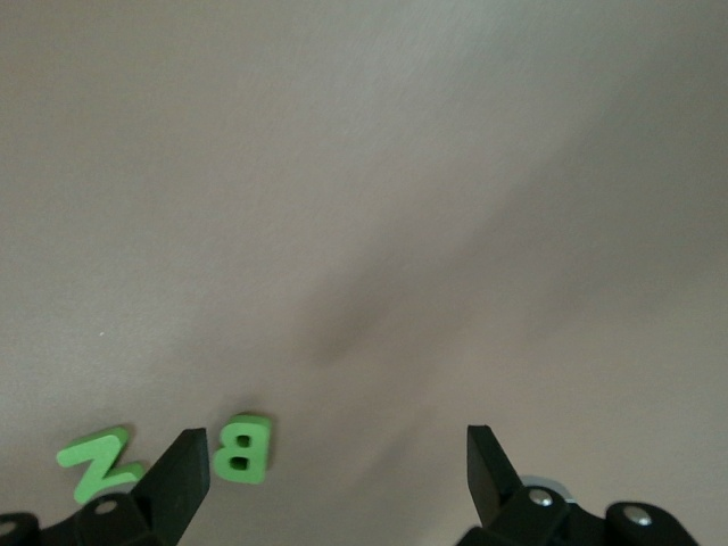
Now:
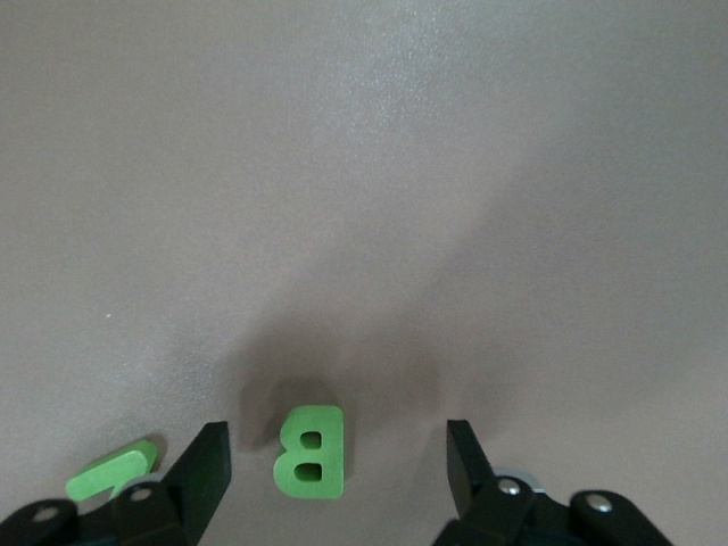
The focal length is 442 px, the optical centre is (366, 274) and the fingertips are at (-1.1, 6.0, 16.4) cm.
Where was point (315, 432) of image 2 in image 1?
[247, 436]
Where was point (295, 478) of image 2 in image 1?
[228, 466]
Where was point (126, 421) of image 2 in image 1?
[107, 411]
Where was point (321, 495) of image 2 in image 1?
[246, 480]
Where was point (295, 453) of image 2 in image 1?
[230, 449]
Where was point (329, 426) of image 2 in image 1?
[258, 432]
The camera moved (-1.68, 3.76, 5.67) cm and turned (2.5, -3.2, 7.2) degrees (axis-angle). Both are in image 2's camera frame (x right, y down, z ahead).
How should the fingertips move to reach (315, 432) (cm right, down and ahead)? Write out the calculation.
Match in image 1: (247, 436)
Lens distortion: small
Corrected for the turn = (247, 436) rotated by (-2.5, 3.2, -7.2) degrees = (294, 468)
Shift in y = 468 - 432 = 36 px
Pixels from centre = 468 - 274 = 194 px
Depth = (focal length * move down - pixels from centre * move ahead) / shift = (442 * 3.76 - 194 * 5.67) / 36 = (1661.92 - 1099.98) / 36 = 561.94 / 36 = 15.6 cm
Right of the camera = (x - centre x) * depth / focal length = (315 - 366) * 15.6 / 442 = -1.8 cm
Down from the camera = (y - centre y) * depth / focal length = (432 - 274) * 15.6 / 442 = 5.6 cm
From the fingertips = (right, down, depth) - fingertips = (-1.8, 5.6, 15.6) - (-1.1, 6.0, 16.4) = (-0.7, -0.4, -0.8) cm
Between the fingers? yes
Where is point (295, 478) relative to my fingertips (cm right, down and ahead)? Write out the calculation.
Match in image 1: (228, 466)
Lens distortion: small
Corrected for the turn = (228, 466) rotated by (-2.5, 3.2, -7.2) degrees = (278, 501)
Shift in y = 501 - 478 = 23 px
Pixels from centre = 501 - 274 = 227 px
Depth = (focal length * move down - pixels from centre * move ahead) / shift = (442 * 3.76 - 227 * 5.67) / 23 = (1661.92 - 1287.09) / 23 = 374.83 / 23 = 16.3 cm
Right of the camera = (x - centre x) * depth / focal length = (295 - 366) * 16.3 / 442 = -2.6 cm
Down from the camera = (y - centre y) * depth / focal length = (478 - 274) * 16.3 / 442 = 7.5 cm
From the fingertips = (right, down, depth) - fingertips = (-2.6, 7.5, 16.3) - (-1.1, 6.0, 16.4) = (-1.5, 1.5, -0.1) cm
Between the fingers? maybe
